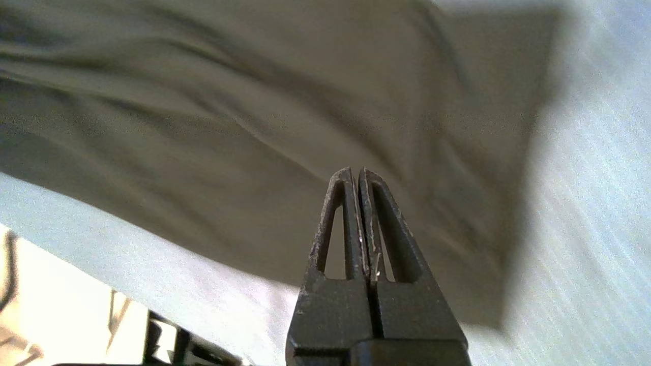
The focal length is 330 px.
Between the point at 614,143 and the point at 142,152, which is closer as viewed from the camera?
the point at 614,143

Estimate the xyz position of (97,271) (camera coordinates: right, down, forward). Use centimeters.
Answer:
(-21.0, 8.0, 29.9)

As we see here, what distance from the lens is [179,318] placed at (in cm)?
28.8

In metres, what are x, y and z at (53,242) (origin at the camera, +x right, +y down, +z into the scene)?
(-0.255, 0.054, 0.304)

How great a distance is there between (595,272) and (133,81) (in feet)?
1.096

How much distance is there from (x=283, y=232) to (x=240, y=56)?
0.123 meters

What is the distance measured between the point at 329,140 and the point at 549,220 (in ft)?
0.462

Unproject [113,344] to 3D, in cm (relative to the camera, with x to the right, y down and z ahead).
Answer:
(-51.8, 38.8, 79.1)

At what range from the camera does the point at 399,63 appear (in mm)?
196

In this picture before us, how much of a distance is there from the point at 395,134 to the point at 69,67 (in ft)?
0.834

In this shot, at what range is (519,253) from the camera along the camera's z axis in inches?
7.90

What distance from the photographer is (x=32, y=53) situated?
0.807 ft

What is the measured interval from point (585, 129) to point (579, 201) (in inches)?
1.60

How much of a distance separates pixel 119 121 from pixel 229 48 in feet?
0.351

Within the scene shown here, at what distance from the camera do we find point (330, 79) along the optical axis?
0.679 ft

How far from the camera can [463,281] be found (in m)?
0.210

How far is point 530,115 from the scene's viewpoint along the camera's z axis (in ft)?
0.605

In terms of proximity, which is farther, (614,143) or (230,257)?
(230,257)

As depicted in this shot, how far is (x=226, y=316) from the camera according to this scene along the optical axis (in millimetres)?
272

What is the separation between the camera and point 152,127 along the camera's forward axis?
0.245m
